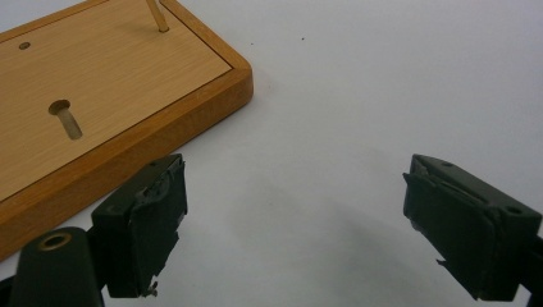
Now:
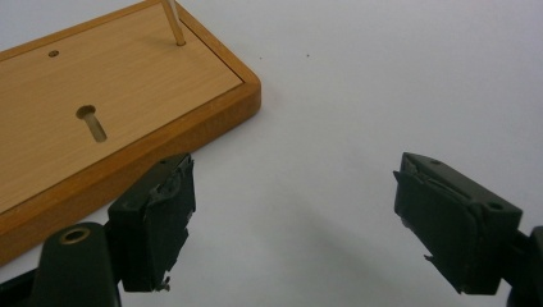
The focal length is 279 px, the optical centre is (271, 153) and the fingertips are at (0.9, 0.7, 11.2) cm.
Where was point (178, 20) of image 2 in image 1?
[160, 5]
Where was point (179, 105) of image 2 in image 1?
[162, 96]
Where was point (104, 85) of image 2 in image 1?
[80, 77]
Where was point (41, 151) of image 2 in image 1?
[9, 152]
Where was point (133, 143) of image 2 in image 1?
[112, 140]
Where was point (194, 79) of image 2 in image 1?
[178, 67]
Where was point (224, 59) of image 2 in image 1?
[211, 44]
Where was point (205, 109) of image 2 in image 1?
[191, 99]
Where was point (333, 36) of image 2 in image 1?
[329, 17]
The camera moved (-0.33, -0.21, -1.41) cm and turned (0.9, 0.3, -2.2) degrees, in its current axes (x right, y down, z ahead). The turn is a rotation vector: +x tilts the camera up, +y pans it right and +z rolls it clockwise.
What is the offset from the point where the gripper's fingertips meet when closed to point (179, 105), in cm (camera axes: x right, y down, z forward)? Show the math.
Match in image 1: (162, 96)
Lens distortion: small
Corrected for the turn = (162, 96) rotated by (-0.9, -0.3, 2.2) degrees = (163, 96)
Parallax in x = 163 − 179 = -16 px
Pixels from centre = 163 − 271 = -108 px
Depth = (focal length × move right − pixels from centre × move ahead) ÷ parallax = (279 × (-0.33) − (-108) × (-1.41)) ÷ (-16) = (-92.07 − 152.28) ÷ (-16) = -244.35 ÷ (-16) = 15.3 cm
Right of the camera = (x − centre x) × depth ÷ focal length = (179 − 271) × 15.3 ÷ 279 = -5.0 cm
Down from the camera = (y − centre y) × depth ÷ focal length = (105 − 153) × 15.3 ÷ 279 = -2.6 cm
From the fingertips = (right, down, depth) − fingertips = (-5.0, -2.6, 15.3) − (0.9, 0.7, 11.2) = (-5.9, -3.3, 4.1) cm
If I closed now, would that point be between the fingertips? no
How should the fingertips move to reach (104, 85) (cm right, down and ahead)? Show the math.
Match in image 1: (80, 77)
Lens distortion: small
Corrected for the turn = (80, 77) rotated by (-0.9, -0.3, 2.2) degrees = (82, 74)
Parallax in x = 82 − 104 = -22 px
Pixels from centre = 82 − 271 = -189 px
Depth = (focal length × move right − pixels from centre × move ahead) ÷ parallax = (279 × (-0.33) − (-189) × (-1.41)) ÷ (-22) = (-92.07 − 266.49) ÷ (-22) = -358.56 ÷ (-22) = 16.3 cm
Right of the camera = (x − centre x) × depth ÷ focal length = (104 − 271) × 16.3 ÷ 279 = -9.8 cm
Down from the camera = (y − centre y) × depth ÷ focal length = (85 − 153) × 16.3 ÷ 279 = -4.0 cm
From the fingertips = (right, down, depth) − fingertips = (-9.8, -4.0, 16.3) − (0.9, 0.7, 11.2) = (-10.7, -4.7, 5.1) cm
If I closed now, would that point be between the fingertips? no
